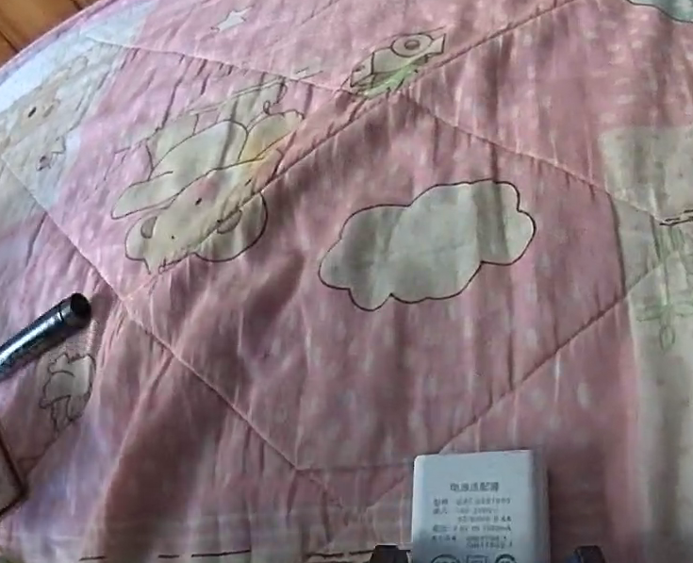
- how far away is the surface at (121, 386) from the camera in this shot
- 8.0 in
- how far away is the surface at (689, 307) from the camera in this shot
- 5.3 in
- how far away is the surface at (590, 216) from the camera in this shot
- 6.4 in
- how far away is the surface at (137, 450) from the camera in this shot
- 7.1 in
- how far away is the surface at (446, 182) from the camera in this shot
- 7.5 in
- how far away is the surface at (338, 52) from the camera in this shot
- 10.3 in
